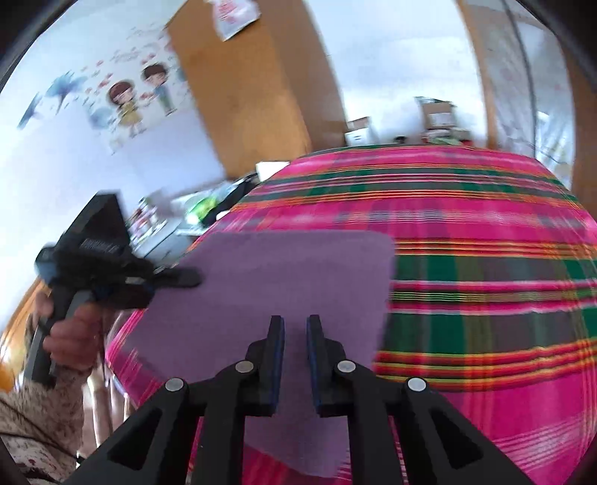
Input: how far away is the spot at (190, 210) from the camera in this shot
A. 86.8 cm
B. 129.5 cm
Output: A.
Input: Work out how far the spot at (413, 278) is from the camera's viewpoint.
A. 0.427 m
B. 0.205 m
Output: B.
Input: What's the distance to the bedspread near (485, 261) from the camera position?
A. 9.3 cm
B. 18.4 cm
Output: B.
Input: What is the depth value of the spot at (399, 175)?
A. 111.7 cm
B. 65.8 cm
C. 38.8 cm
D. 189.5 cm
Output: C.
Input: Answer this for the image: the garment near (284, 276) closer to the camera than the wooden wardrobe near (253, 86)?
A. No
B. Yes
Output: B.
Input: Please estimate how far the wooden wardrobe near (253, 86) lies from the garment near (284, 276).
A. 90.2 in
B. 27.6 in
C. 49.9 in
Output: C.
